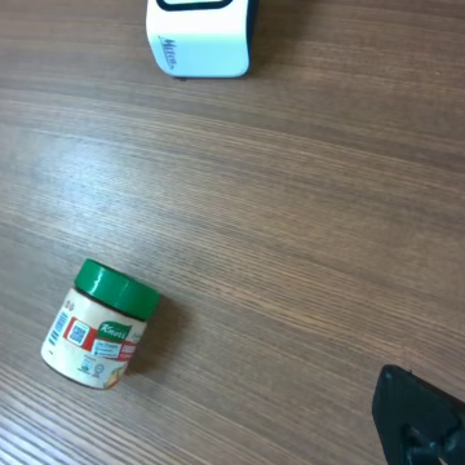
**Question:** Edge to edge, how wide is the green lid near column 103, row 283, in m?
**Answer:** 0.023 m

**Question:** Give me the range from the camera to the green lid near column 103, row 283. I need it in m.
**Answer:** 0.303 m

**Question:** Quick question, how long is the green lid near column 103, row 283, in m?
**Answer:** 0.062 m

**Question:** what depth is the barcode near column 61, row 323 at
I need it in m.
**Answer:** 0.308 m

